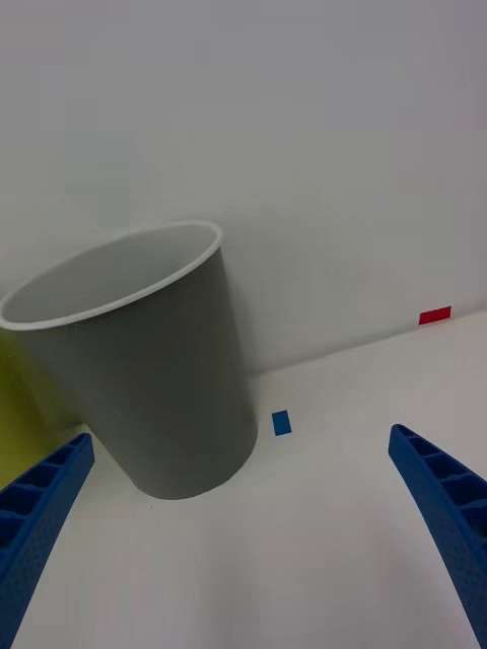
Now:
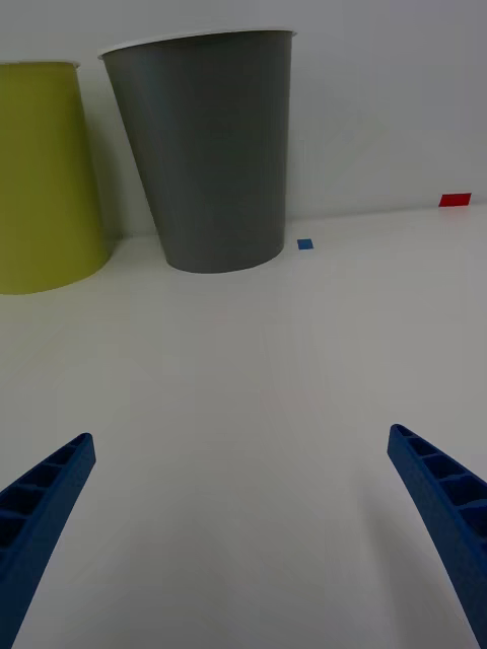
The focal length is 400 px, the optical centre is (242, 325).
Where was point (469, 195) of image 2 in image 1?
[449, 308]
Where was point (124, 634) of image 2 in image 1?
out of view
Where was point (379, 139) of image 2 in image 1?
[341, 278]
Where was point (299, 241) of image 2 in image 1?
[274, 417]
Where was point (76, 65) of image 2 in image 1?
out of view
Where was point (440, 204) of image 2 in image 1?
[420, 322]
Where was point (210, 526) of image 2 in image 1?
out of view
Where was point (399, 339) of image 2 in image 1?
out of view
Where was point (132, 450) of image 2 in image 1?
out of view
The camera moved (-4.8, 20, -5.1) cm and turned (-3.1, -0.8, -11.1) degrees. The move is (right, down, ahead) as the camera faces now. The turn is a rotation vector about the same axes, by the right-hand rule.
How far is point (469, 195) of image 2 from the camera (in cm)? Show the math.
Match in image 1: (449, 308)
Lens distortion: small
With the camera's turn undone = (449, 308) rotated by (3.1, 0.8, 11.1) degrees = (458, 327)
Disparity in y = 327 − 195 = 132 px
Pixels from centre = 327 − 325 = 2 px
Depth = (focal length × move down − pixels from centre × move ahead) ÷ disparity = (400 × 20 − 2 × (-5.1)) ÷ 132 = (8000 − (-10.2)) ÷ 132 = 8010.2 ÷ 132 = 60.7 cm
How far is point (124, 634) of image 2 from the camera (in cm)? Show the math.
Match in image 1: out of view, so can't triangulate
Estimated depth ≈ 16.2 cm
